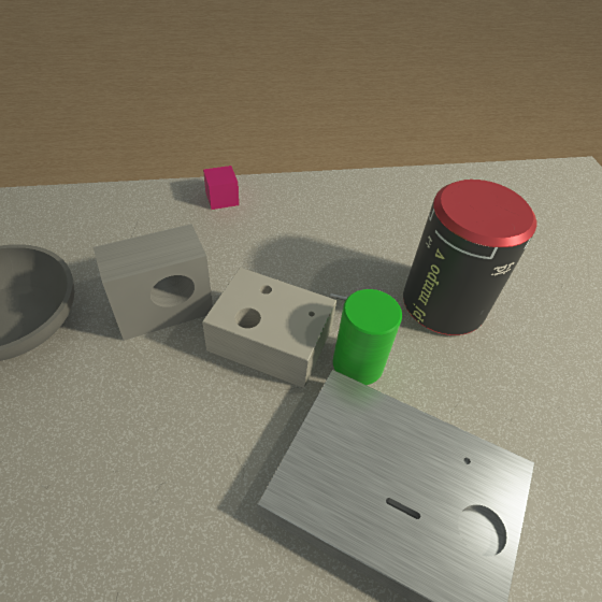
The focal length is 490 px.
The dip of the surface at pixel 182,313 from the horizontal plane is 90°.
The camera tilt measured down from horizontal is 50°.
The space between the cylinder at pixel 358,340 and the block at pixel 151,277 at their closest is 10.7 cm.
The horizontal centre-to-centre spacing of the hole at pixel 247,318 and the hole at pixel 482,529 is 20.5 cm.
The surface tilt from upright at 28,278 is 50°.
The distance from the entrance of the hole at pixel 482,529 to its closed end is 0.6 cm.
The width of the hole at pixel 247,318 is 1.9 cm.
